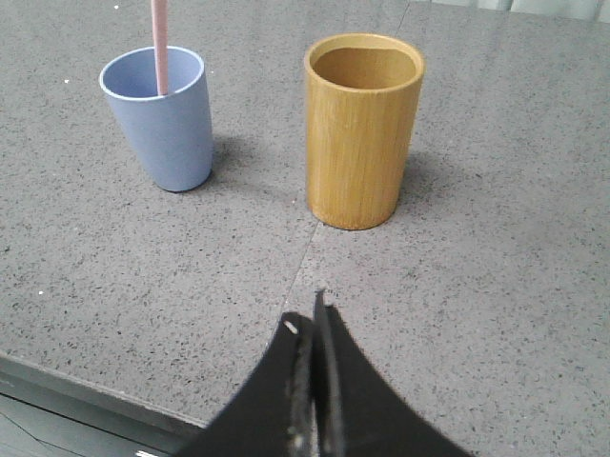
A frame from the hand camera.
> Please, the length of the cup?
~11.9 centimetres
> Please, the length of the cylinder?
~15.0 centimetres
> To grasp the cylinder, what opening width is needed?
~7.6 centimetres
